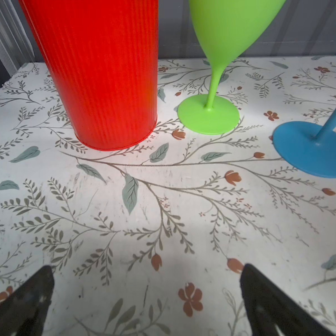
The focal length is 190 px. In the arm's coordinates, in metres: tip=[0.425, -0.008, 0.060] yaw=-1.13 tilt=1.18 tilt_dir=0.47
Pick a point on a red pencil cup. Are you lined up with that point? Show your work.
Red pencil cup: at (104, 73)
Going straight down, the gripper lands at: (149, 294)
Offset right in the picture: about -0.029 m
Offset up in the picture: about 0.126 m
Picture right, in the arm's axes = (cos(yaw), sin(yaw)) = (cos(-1.13), sin(-1.13)) = (0.427, -0.904)
Picture up, in the arm's axes = (-sin(yaw), cos(yaw)) = (0.904, 0.427)
Move = offset right * picture right + offset up * picture up = -0.029 * (0.427, -0.904) + 0.126 * (0.904, 0.427) = (0.102, 0.080) m
Goal = tip + move = (0.425, -0.008) + (0.102, 0.080) = (0.527, 0.072) m
Distance to move = sqrt(0.102^2 + 0.080^2) = 0.130 m
Lined up (within 0.02 m)? 0.130 >= 0.02, so no
